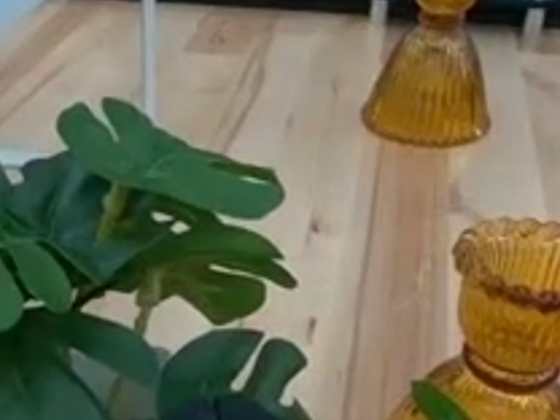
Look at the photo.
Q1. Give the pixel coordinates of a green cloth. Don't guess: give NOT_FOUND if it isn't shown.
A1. NOT_FOUND

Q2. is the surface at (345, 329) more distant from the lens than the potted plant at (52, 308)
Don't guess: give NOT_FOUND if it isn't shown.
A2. Yes.

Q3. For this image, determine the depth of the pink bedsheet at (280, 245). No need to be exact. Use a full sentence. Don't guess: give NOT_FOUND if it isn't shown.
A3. NOT_FOUND

